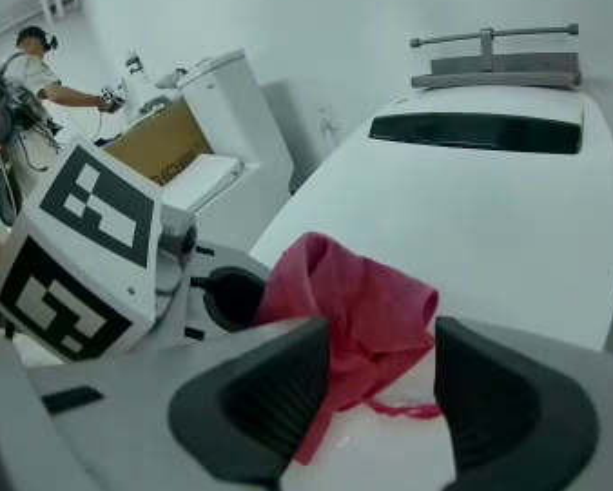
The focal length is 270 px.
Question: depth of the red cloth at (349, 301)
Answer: I'd estimate 18 cm.

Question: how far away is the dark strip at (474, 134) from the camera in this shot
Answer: Approximately 27 cm.

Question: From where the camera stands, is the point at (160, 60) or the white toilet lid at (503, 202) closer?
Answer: Should be the white toilet lid at (503, 202).

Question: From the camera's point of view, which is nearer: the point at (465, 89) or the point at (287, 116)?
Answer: Should be the point at (465, 89).

